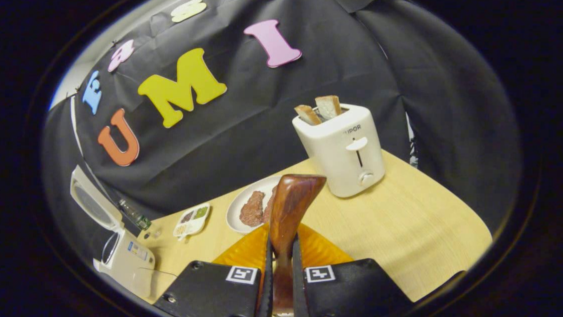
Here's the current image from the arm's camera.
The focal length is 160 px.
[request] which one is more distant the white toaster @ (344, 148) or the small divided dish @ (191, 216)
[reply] the small divided dish
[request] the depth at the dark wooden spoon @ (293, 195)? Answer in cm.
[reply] approx. 8.8 centimetres
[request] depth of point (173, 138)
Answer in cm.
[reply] approx. 63.3 centimetres
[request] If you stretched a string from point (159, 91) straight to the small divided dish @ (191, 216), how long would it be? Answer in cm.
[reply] approx. 63.1 centimetres
